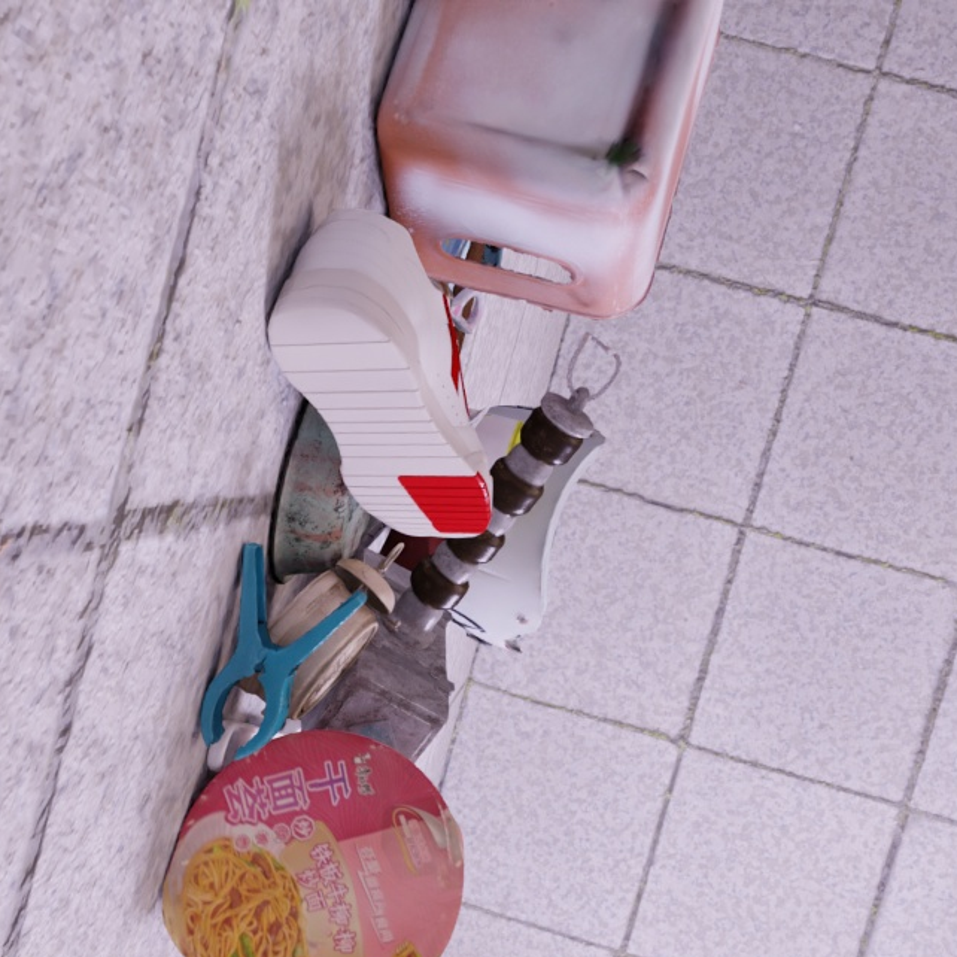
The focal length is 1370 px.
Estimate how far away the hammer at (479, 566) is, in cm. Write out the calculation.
Edge pixels: (588, 335), (406, 757)
Actual size across the view ≈ 31.1 cm
Size in the image = sqrt((588 - 406)^2 + (757 - 335)^2) = 460 px
Depth = focal length * actual size / size in the image = 1370 * 31.1 / 460 = 92.6 cm
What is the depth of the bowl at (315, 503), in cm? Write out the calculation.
Edge pixels: (308, 402), (308, 574)
Actual size across the view ≈ 11.2 cm
Size in the image = 574 - 402 = 172 px
Depth = focal length * actual size / size in the image = 1370 * 11.2 / 172 = 89.2 cm
